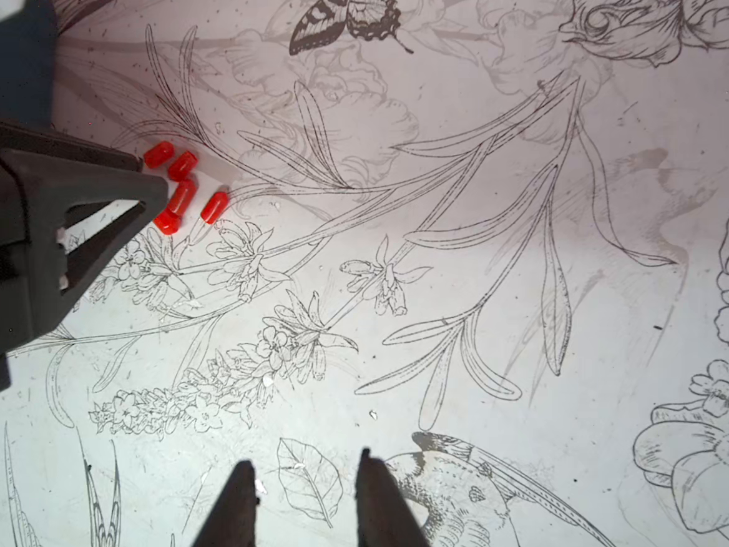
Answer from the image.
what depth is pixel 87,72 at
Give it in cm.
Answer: 23.3
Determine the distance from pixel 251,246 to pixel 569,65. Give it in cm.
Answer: 18.2
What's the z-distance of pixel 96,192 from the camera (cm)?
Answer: 14.5
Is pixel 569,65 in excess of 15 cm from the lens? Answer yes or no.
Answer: Yes.
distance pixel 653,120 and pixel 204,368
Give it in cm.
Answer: 25.7
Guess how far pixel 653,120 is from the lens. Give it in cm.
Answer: 21.4
